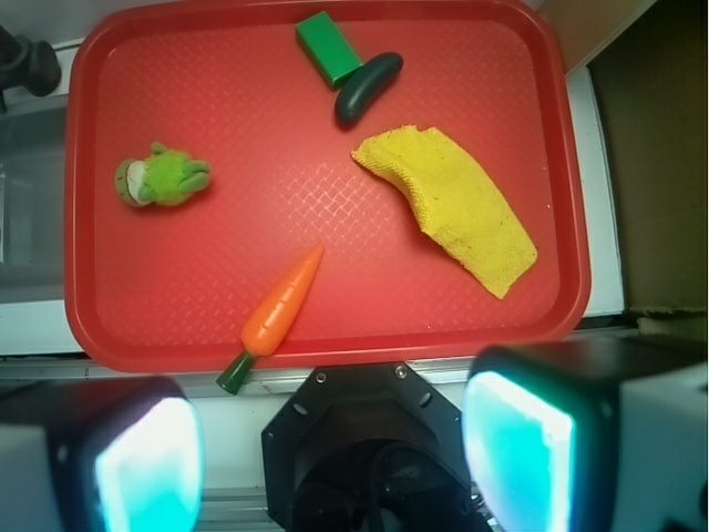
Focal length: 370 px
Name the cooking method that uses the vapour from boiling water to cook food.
Steaming
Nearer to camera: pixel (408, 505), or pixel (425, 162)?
pixel (408, 505)
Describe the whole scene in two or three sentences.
A red tray with a textured surface holds a few scattered items: a fuzzy green plush toy, a green block, a dark elongated object, a yellow cloth and an orange toy carrot. The carrot's green end sticks out over the edge of the tray nearest the camera. Parts of a dark gripper with glowing bluish-white pads show at the bottom of the view.
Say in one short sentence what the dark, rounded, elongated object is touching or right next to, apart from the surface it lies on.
It is right next to a green rectangular block.
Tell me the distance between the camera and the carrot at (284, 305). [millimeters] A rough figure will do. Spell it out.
two hundred fifty-eight millimetres
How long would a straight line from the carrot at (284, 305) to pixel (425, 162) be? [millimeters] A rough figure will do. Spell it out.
one hundred fifty-one millimetres
